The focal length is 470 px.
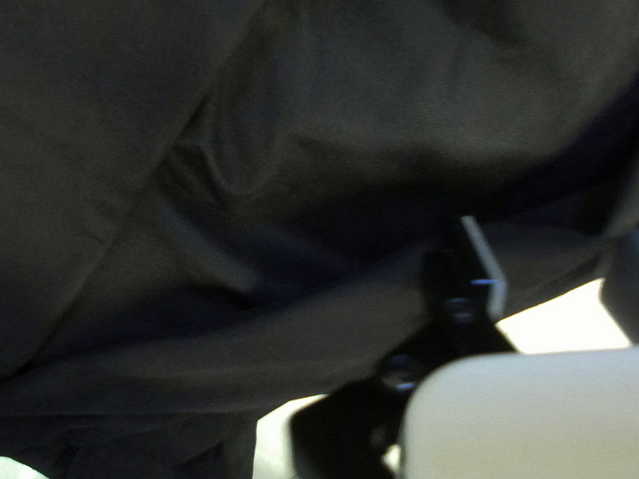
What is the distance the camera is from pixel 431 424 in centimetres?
7.2

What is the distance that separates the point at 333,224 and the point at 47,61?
103mm

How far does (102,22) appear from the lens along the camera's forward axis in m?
0.145

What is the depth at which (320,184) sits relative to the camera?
0.550 feet

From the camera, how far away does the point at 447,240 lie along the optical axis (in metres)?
0.141

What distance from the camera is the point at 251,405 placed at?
0.220 meters

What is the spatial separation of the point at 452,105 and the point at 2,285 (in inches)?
7.73

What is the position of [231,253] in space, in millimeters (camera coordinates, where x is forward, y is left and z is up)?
(185, 33, -5)

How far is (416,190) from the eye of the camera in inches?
6.64

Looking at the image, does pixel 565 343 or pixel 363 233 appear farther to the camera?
pixel 565 343

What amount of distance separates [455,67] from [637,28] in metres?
0.052

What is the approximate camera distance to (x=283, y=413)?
0.265 metres

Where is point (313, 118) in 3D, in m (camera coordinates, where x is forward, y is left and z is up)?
(0.149, 0.002, 0.037)

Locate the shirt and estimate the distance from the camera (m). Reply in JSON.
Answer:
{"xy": [297, 160], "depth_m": 0.158}

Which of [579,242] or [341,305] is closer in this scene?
[579,242]

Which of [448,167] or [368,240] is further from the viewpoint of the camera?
[368,240]

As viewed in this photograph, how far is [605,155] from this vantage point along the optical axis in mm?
158
